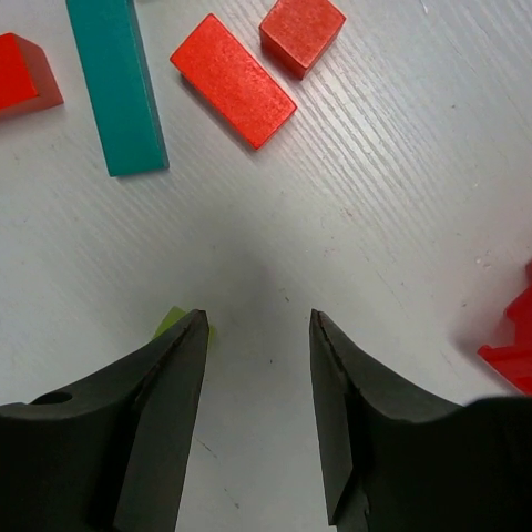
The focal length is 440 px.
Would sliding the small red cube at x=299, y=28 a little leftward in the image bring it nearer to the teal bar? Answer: yes
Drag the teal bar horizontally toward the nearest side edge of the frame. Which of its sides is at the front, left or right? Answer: left
